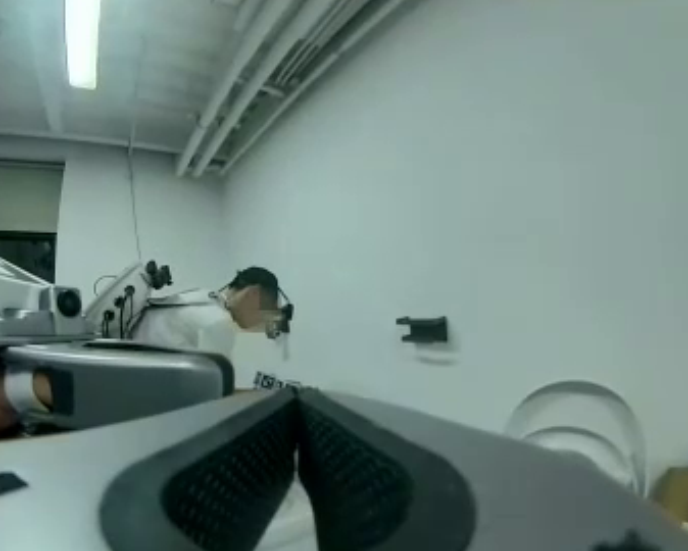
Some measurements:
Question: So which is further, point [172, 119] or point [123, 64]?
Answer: Point [172, 119].

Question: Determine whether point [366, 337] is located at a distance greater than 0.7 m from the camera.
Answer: Yep.

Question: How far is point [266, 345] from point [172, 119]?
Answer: About 2.12 m.

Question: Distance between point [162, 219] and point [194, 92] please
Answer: About 1.21 m.

